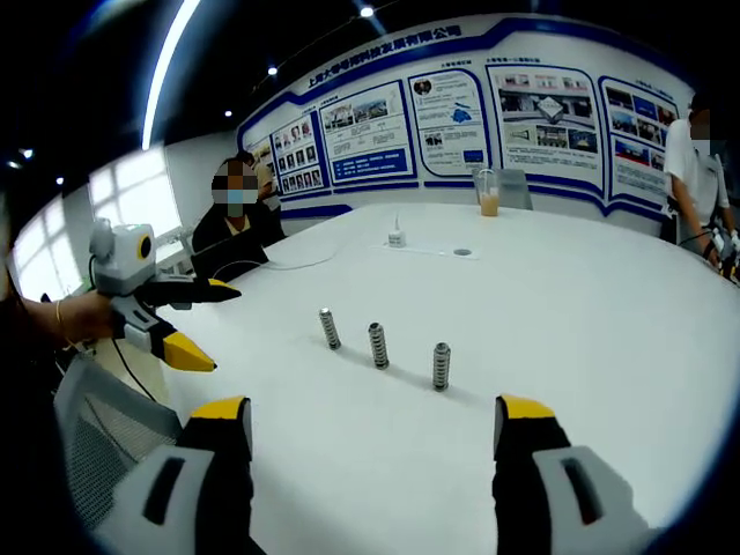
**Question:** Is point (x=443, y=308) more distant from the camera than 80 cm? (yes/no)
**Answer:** no

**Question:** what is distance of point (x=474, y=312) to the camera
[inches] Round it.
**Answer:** It's 13 in away.

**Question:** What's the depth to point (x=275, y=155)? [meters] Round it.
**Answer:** About 3.26 m from the camera.

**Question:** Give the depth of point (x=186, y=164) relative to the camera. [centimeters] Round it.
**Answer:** Depth: 312 cm.

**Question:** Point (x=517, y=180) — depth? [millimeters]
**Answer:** Somewhere near 1408 mm.

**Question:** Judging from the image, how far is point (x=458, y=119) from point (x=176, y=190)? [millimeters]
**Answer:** Looks like 4611 mm.

